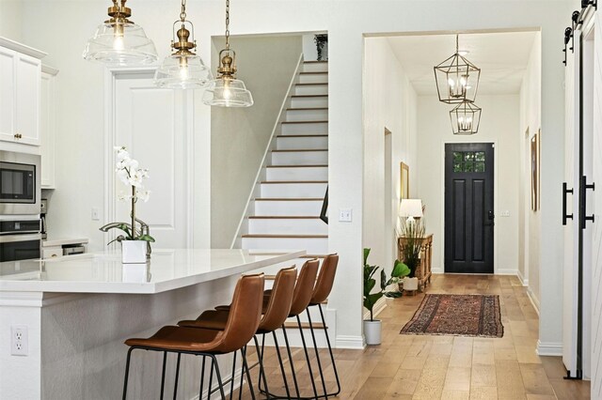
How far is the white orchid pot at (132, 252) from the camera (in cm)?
364.8
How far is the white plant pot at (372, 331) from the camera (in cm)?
650.0
